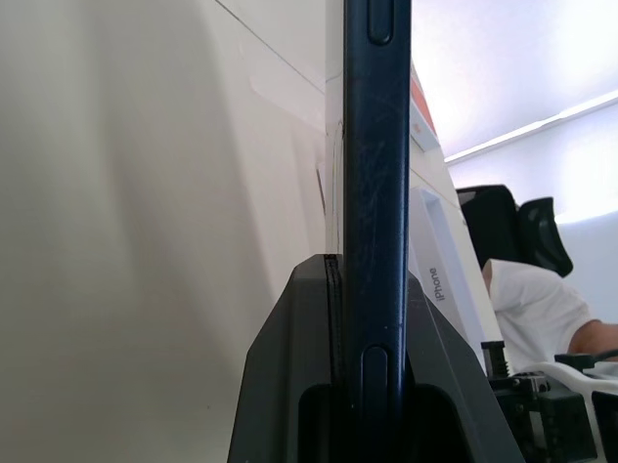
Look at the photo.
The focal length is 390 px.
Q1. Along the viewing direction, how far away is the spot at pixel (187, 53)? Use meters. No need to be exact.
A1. 0.16 m

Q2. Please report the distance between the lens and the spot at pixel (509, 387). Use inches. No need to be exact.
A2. 9 in

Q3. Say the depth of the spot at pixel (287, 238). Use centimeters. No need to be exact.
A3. 18 cm

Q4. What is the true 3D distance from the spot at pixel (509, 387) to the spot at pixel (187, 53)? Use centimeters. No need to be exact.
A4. 25 cm

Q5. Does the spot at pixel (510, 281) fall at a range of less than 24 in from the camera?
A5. no

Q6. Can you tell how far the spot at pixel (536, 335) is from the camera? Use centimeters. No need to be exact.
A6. 98 cm

